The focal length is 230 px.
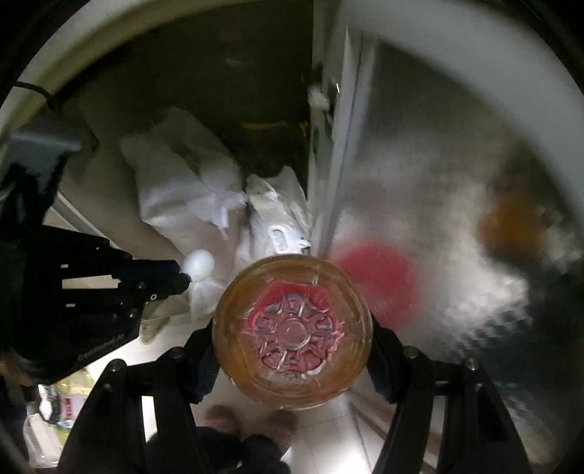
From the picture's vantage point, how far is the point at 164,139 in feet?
0.943

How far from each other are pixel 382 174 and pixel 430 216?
0.177 ft

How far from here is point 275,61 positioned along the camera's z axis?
0.826ft

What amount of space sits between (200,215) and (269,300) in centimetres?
31.5

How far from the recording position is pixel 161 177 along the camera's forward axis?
30.0cm

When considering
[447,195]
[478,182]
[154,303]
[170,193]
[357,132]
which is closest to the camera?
[478,182]

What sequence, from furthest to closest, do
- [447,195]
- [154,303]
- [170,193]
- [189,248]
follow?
[189,248] → [170,193] → [154,303] → [447,195]

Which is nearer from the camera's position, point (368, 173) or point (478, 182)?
point (478, 182)

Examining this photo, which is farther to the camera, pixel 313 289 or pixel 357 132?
pixel 357 132

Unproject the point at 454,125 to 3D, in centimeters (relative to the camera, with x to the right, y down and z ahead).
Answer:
(6.8, -4.9, 6.7)

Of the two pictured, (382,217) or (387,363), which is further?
(382,217)

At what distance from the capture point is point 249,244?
0.564m

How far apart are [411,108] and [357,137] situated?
0.074 metres

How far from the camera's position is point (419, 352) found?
0.228 feet

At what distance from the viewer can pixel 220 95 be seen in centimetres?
29.5

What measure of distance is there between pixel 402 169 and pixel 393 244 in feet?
0.212

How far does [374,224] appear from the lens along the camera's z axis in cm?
18.5

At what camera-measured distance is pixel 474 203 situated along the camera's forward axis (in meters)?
0.071

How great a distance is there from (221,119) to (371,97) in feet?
0.994

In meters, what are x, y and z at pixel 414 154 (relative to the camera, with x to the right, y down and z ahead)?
(0.067, -0.047, 0.104)

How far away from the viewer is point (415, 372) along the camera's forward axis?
0.059 meters

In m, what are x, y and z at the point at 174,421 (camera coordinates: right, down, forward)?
(-0.034, 0.052, 0.040)
